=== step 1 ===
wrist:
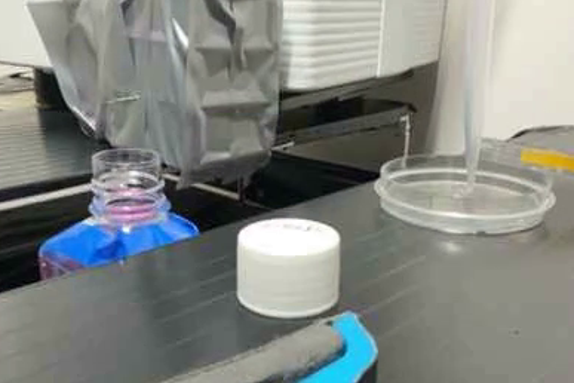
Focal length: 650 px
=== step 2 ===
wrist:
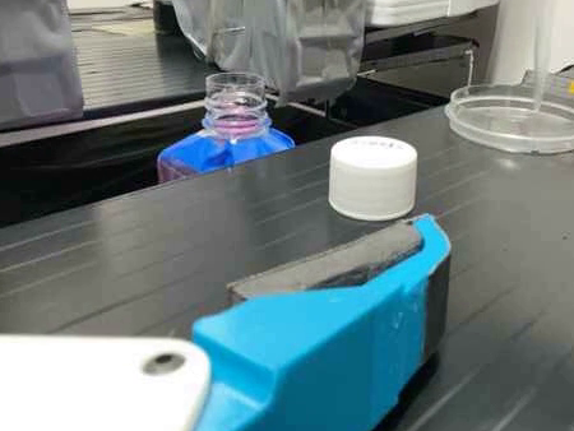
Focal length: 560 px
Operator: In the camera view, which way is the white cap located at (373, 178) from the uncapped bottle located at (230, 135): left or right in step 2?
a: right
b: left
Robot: a
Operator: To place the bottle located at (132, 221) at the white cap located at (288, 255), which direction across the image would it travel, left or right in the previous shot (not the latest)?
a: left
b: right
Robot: b
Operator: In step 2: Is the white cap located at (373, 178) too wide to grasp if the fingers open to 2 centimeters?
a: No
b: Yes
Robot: b
